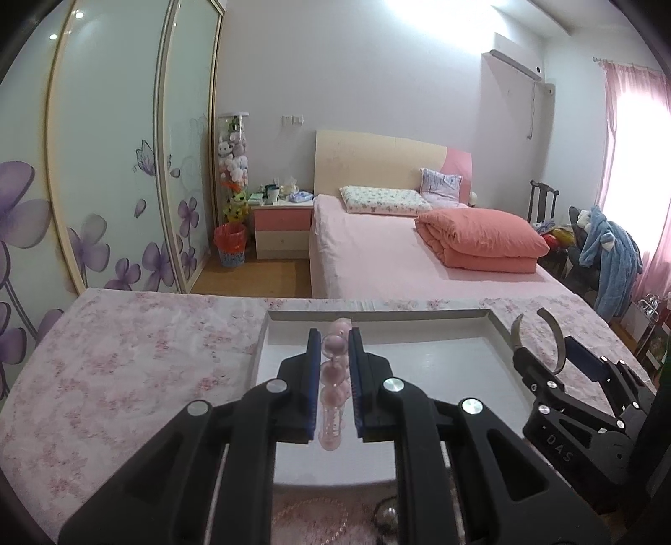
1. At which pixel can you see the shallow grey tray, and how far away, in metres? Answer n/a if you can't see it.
419,315, 0.33 m
